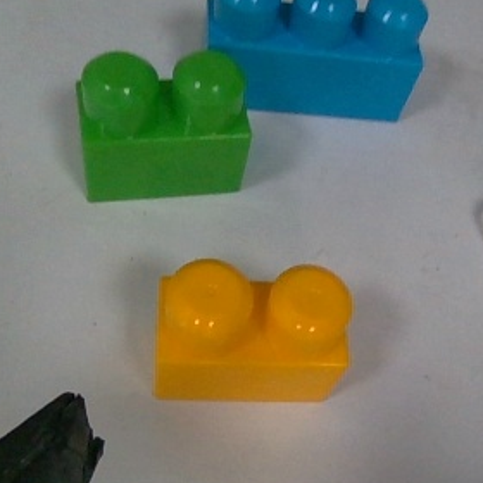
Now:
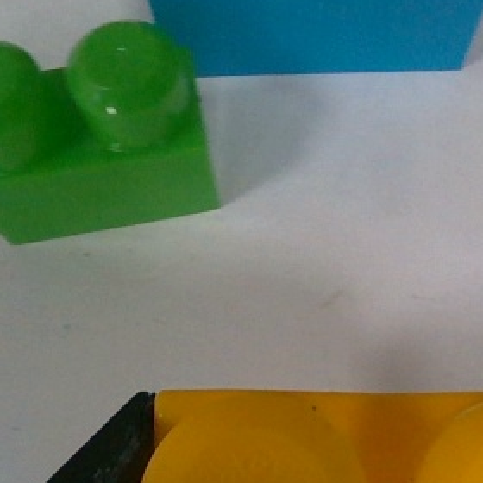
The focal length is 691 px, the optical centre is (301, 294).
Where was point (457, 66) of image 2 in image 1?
[395, 120]
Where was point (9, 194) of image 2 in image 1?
[117, 153]
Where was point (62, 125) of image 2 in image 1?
[161, 111]
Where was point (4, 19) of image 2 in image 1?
[79, 56]
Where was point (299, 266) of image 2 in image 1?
[294, 232]
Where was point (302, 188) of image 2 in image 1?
[295, 184]
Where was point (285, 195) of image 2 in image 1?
[283, 188]
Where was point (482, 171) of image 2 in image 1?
[411, 185]
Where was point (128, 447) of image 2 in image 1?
on the gripper
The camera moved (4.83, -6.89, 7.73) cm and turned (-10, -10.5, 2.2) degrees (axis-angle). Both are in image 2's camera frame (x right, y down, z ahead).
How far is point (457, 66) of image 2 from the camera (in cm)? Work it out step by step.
Same point in image 1: (395, 120)
Lens distortion: small
Corrected for the turn = (395, 120) rotated by (10, 10.5, -2.2) degrees = (530, -34)
Disparity in y = -34 - 66 = -100 px
Pixels from centre = -34 - 294 = -328 px
Depth = (focal length * move down - pixels from centre * move ahead) / disparity = (691 * (-6.89) - (-328) * 7.73) / (-100) = (-4760.99 - (-2535.44)) / (-100) = -2225.55 / (-100) = 22.3 cm
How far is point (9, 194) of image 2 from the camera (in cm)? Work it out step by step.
Same point in image 1: (117, 153)
Lens distortion: small
Corrected for the turn = (117, 153) rotated by (10, 10.5, -2.2) degrees = (234, 33)
Disparity in x = 234 - 9 = 225 px
Pixels from centre = 234 - 301 = -67 px
Depth = (focal length * move right - pixels from centre * move ahead) / disparity = (691 * 4.83 - (-67) * 7.73) / 225 = (3337.53 - (-517.91)) / 225 = 3855.44 / 225 = 17.1 cm
